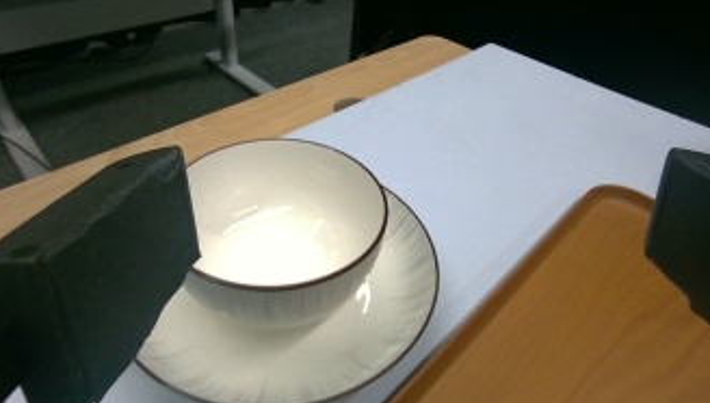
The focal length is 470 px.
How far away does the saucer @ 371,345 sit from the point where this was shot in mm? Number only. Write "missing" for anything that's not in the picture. 256
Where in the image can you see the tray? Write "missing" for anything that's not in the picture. 581,360
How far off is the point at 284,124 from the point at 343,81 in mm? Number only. 112
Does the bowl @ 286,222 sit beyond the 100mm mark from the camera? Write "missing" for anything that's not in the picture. yep
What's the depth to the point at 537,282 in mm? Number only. 306
